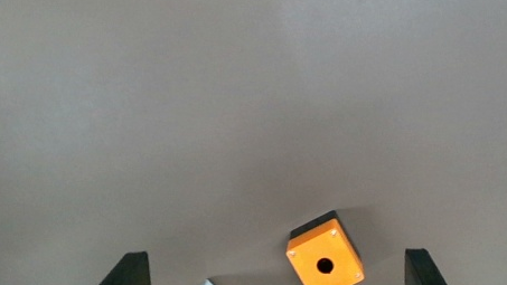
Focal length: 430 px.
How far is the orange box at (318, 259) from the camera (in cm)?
54.1
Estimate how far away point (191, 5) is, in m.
0.569
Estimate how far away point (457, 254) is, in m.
0.594
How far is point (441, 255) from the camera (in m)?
0.596
